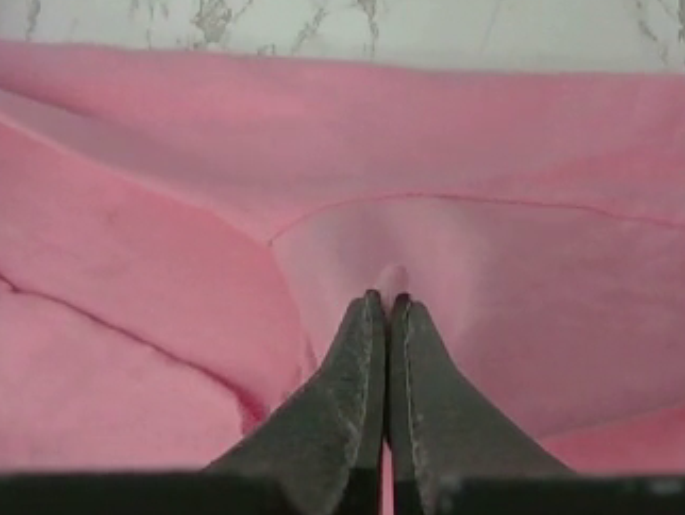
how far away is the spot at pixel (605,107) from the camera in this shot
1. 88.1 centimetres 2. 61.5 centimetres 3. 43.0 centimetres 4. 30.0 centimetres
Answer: 4
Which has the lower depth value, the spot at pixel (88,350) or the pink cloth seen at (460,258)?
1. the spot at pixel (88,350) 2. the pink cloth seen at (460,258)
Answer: 2
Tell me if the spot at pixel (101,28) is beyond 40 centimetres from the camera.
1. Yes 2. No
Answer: 1
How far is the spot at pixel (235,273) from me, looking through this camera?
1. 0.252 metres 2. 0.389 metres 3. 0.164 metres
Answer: 2
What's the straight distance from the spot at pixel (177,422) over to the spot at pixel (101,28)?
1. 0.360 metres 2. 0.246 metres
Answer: 2
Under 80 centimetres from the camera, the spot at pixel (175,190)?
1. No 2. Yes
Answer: 2
